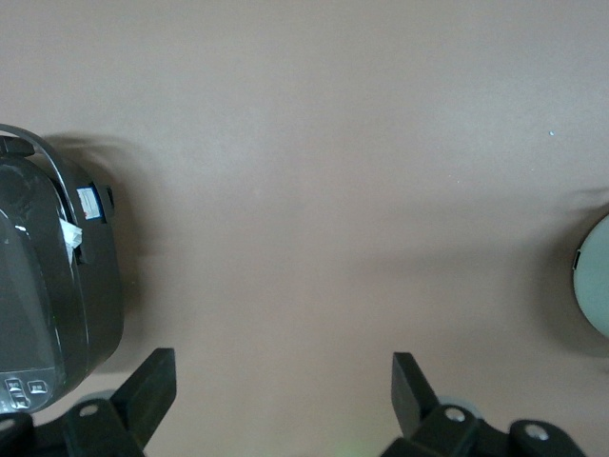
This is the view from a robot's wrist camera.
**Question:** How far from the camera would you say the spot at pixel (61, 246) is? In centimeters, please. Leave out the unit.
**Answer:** 46.4

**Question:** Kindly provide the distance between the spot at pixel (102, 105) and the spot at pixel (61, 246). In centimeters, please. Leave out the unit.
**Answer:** 25.5

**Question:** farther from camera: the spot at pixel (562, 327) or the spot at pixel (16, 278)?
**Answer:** spot at pixel (562, 327)

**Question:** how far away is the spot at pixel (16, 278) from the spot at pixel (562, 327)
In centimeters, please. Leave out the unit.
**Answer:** 81.8

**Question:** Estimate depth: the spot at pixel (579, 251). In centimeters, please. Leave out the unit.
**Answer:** 58.4

